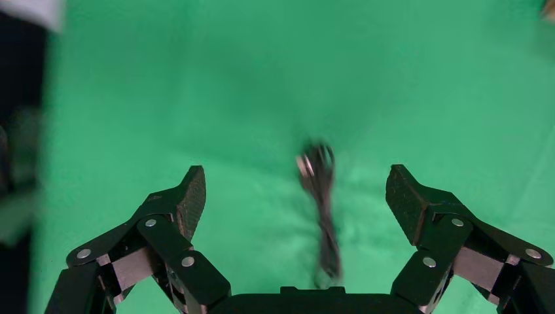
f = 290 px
(1) What's the distance to the surface at (432,183) from the camera position?
[1] 10 inches [2] 6 inches
Solution: 1
(2) How far apart, point to point, are the surface at (101,79) and the surface at (190,24) (inches)? No need to be exact.
Solution: 3 inches
(3) the depth at the surface at (148,31)?
[1] 4 inches [2] 2 inches [3] 1 inch [4] 8 inches
Solution: 4
(4) How far is the surface at (101,79) from where the picture was taken?
[1] 13 inches [2] 8 inches
Solution: 2
